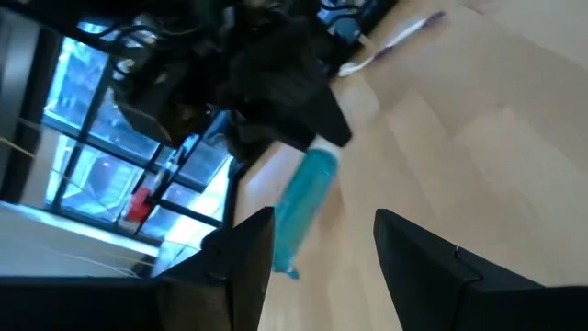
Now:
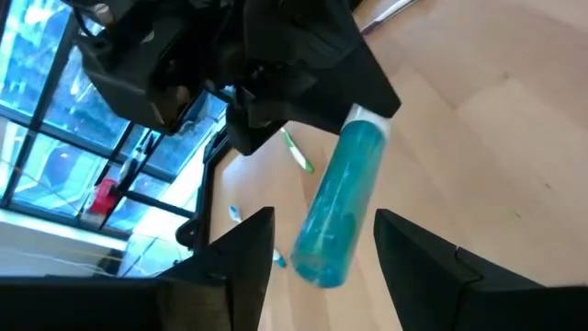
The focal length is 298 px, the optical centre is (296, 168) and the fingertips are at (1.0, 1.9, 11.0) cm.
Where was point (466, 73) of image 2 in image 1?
[464, 100]
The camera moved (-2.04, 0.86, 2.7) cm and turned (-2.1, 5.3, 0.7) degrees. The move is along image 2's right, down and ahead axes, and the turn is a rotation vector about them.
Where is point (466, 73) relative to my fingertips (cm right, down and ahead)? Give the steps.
In image 1: (464, 100)
Lens distortion: small
Corrected for the turn = (464, 100) rotated by (2.1, -5.3, -0.7) degrees = (430, 90)
Shift in x = 430 - 466 = -36 px
Pixels from centre = 430 - 296 = 134 px
Depth = (focal length * move right - pixels from centre * move ahead) / shift = (298 * (-2.04) - 134 * 2.7) / (-36) = (-607.92 - 361.8) / (-36) = -969.72 / (-36) = 26.9 cm
Right of the camera ~ 15.5 cm
Down from the camera ~ -8.7 cm
Offset = (right, down, depth) - fingertips = (15.5, -8.7, 26.9) - (1.0, 1.9, 11.0) = (14.5, -10.6, 15.9) cm
If I closed now, would that point be between the fingertips? no
